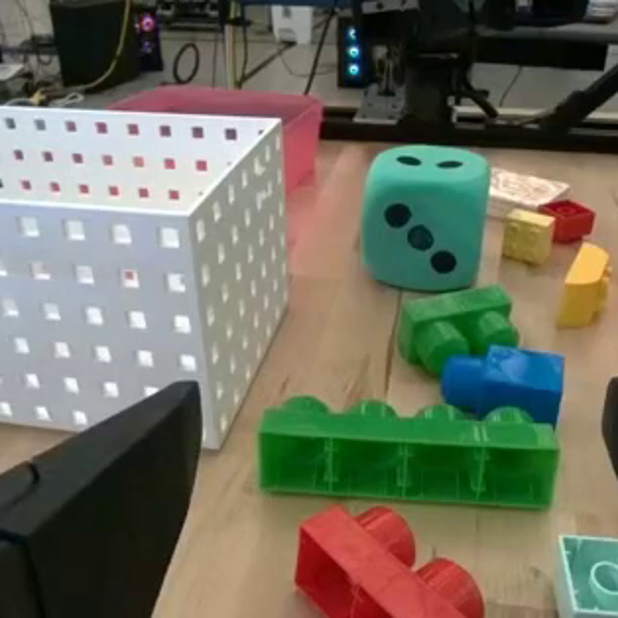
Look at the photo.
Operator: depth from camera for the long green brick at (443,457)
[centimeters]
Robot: Maybe 27.3 cm.
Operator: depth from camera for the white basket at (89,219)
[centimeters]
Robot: Maybe 24.4 cm.
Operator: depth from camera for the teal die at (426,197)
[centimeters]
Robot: Maybe 40.4 cm.
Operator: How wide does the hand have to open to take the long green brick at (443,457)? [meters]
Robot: 0.036 m wide.
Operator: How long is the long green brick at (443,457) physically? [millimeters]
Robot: Around 126 mm, longest side.
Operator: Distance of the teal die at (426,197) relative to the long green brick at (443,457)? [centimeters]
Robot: Close to 18.5 cm.
